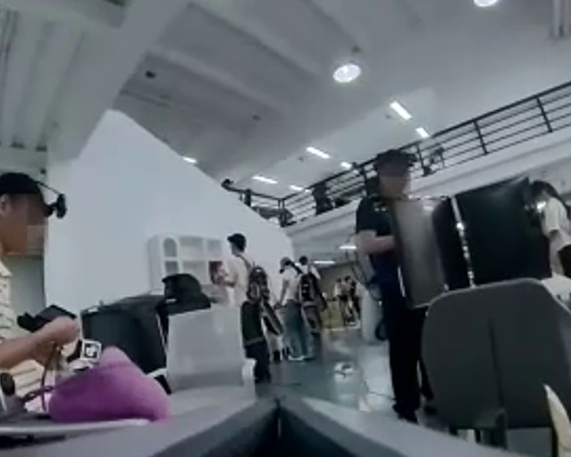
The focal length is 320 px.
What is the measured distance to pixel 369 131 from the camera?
693.3 centimetres

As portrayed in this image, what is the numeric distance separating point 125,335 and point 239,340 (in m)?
1.001

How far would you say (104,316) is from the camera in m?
2.143

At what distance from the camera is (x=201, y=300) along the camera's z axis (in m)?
1.944

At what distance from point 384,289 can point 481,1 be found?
5.157 m

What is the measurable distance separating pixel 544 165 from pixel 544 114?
2.956 ft

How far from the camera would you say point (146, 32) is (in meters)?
1.496

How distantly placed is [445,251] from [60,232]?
2.866 metres

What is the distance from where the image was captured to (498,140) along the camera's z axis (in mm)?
4898

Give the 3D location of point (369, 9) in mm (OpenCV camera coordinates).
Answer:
(1524, -3984, 5042)

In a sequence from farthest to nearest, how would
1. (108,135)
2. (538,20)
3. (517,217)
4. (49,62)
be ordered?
(538,20)
(108,135)
(49,62)
(517,217)

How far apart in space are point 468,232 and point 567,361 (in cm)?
82.6

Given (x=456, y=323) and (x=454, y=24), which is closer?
(x=456, y=323)

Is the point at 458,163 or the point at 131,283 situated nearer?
the point at 131,283

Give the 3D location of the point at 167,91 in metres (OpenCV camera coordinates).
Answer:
(-2.605, -3.043, 6.517)

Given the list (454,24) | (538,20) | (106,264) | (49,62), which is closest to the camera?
(49,62)

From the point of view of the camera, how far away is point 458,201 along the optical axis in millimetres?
1380

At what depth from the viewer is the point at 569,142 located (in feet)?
13.379

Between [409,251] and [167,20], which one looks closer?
[409,251]

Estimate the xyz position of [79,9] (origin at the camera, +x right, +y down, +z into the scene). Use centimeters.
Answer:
(-110.1, -117.9, 133.3)

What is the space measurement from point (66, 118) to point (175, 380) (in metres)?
2.116

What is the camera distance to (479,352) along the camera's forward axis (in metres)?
0.731

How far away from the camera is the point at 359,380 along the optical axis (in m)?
2.918
